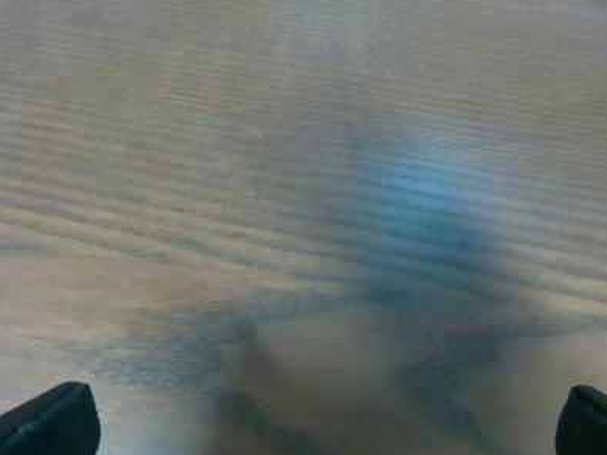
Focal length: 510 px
How much distance separates the camera from the spot at (x=587, y=39)? Reply in plain English.
=> About 10 inches from the camera.
I want to know how far the spot at (x=497, y=320) is from the camera. Reply in plain English.
=> The camera is 8 inches from the spot at (x=497, y=320).
From the camera, how far is the spot at (x=278, y=342)? Reply in plain English.
=> Close to 7 inches.
what is the distance from camera to the spot at (x=579, y=52) minus the distance to the spot at (x=163, y=289)
Reply in plain English.
=> Approximately 2 inches.
Work out how far the spot at (x=457, y=53) is from the camera's viewpoint. Reply in plain English.
=> 10 inches or so.
Depth to the spot at (x=413, y=17), please. Reply in plain English.
=> The spot at (x=413, y=17) sits about 10 inches away.
Roughly how far is the spot at (x=497, y=320) from the spot at (x=587, y=39) in the actual scene? Reply in plain English.
=> Estimated: 7 inches.
Give an estimate of the distance between the spot at (x=413, y=17) and the spot at (x=579, y=52). Reply in plain English.
=> Approximately 3 inches.
